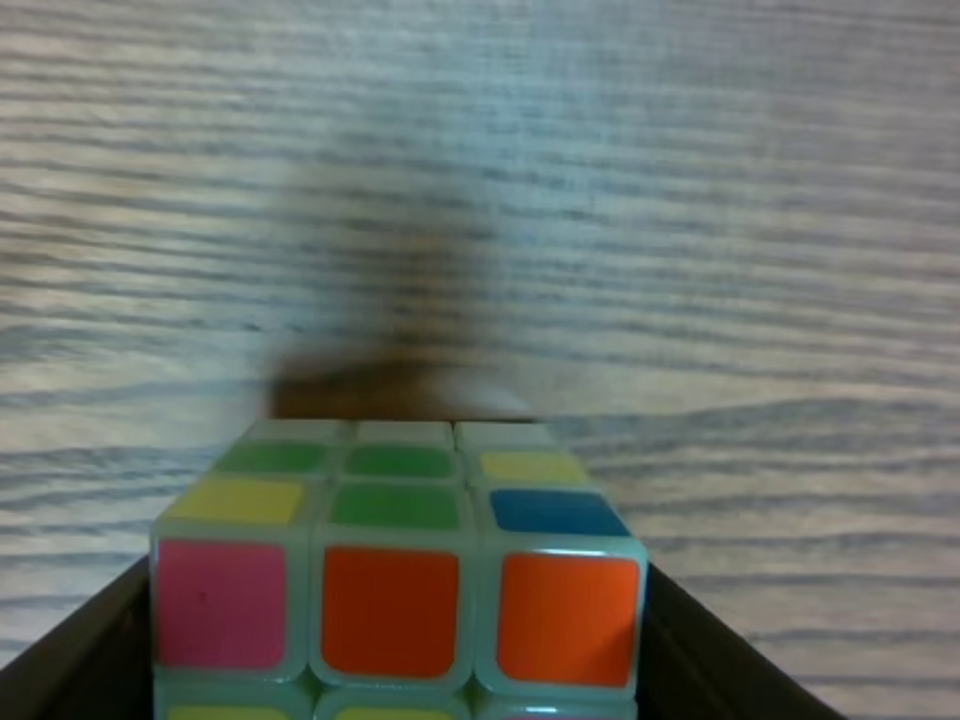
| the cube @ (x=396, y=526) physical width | 1.8 cm |
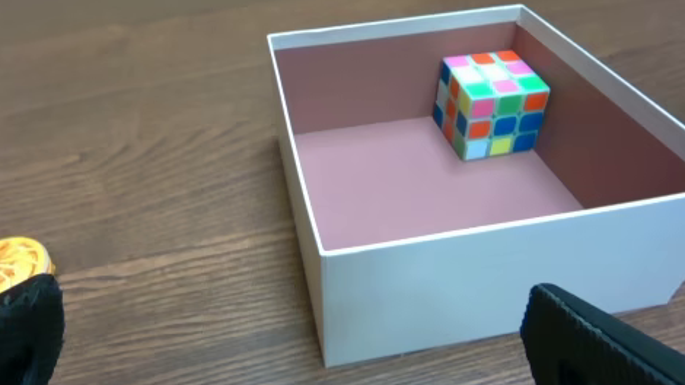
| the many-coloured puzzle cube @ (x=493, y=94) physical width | 8.1 cm |
